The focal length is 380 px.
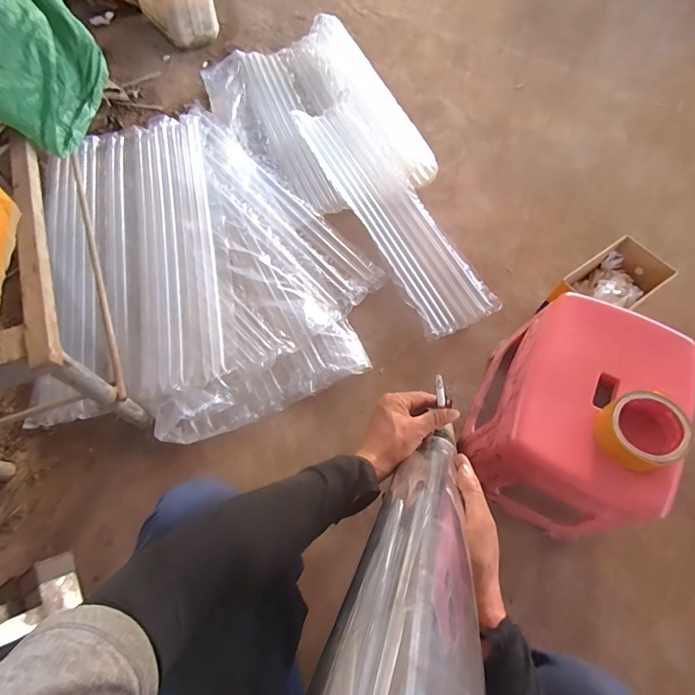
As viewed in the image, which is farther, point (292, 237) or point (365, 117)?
point (365, 117)

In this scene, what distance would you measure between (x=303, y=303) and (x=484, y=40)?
125.6cm

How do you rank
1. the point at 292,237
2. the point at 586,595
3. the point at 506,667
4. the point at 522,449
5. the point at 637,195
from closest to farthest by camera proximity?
the point at 506,667
the point at 522,449
the point at 586,595
the point at 292,237
the point at 637,195

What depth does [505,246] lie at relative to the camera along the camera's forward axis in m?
1.00

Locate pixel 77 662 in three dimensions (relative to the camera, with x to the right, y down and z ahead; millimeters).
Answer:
(-158, 185, 226)

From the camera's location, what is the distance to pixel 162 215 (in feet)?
3.08

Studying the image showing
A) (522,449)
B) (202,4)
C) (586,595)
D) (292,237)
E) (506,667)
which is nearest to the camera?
(506,667)

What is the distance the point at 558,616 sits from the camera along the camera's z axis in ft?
2.17

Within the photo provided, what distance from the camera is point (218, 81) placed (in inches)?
50.51

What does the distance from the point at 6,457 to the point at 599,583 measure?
1122 millimetres

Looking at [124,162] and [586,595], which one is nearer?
[586,595]

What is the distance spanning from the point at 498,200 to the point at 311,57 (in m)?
0.82

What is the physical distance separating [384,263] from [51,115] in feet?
2.17

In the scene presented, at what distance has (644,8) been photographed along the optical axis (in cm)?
150.1

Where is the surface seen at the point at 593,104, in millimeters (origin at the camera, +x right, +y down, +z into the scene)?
(776, -765, 1215)

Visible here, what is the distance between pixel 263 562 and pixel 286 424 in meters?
0.44

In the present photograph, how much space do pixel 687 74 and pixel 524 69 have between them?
1.843 feet

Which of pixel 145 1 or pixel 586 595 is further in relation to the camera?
pixel 145 1

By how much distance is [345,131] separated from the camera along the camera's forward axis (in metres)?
1.10

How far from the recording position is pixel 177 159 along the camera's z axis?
1.01m

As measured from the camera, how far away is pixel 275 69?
4.243ft

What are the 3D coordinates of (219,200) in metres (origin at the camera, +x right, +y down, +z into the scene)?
(-0.316, -0.361, 0.948)

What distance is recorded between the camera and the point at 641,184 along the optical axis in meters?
1.09
